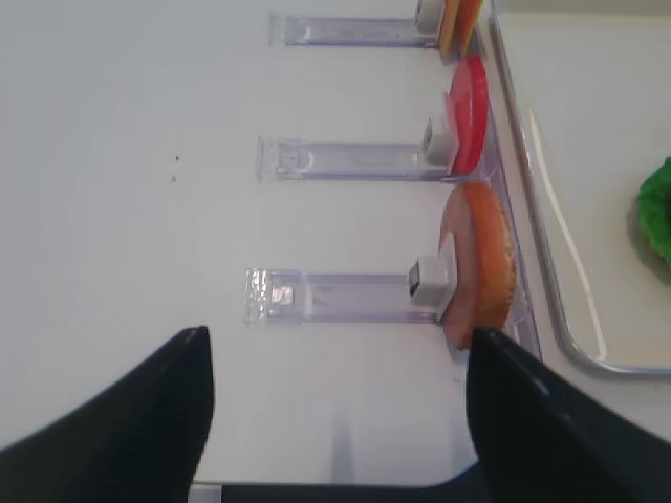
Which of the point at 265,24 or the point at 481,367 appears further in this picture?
the point at 265,24

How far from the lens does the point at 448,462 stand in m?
0.29

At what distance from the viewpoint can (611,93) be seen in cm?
43.6

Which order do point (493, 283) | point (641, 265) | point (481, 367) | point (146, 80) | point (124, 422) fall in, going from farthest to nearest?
point (146, 80)
point (641, 265)
point (493, 283)
point (481, 367)
point (124, 422)

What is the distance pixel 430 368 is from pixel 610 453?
0.831 feet

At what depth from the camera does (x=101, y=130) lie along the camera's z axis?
40.4 cm

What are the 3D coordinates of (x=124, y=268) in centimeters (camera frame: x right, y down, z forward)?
(-14.1, 2.7, 34.4)

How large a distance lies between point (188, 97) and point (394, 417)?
29.5cm

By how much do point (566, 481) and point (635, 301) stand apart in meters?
0.31

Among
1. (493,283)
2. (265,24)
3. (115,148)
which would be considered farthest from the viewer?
(265,24)

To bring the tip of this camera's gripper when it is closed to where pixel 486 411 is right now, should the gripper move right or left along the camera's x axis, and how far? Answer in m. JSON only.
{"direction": "right", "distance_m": 0.030}

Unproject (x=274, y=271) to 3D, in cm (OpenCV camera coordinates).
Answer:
(-4.2, 2.9, 34.5)

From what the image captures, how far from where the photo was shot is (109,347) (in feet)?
1.04

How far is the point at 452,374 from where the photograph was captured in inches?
12.33

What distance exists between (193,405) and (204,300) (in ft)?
0.76

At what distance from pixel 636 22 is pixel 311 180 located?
13.83 inches

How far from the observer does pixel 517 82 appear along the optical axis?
0.44m

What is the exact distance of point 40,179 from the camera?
37.9cm

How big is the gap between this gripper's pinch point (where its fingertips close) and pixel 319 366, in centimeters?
20.1

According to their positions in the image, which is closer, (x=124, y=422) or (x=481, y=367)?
(x=124, y=422)

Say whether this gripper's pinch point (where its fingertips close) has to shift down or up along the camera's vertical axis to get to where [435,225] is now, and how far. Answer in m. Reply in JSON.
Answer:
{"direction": "up", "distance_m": 0.030}

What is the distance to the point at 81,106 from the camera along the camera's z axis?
1.365 feet

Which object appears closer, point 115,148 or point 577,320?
point 577,320

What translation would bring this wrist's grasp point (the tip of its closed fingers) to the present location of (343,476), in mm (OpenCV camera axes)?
(3, 108, 164)

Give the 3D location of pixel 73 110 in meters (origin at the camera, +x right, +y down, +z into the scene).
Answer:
(-0.210, -0.094, 0.414)

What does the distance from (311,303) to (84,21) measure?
346 mm

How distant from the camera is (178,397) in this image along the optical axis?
0.10 metres
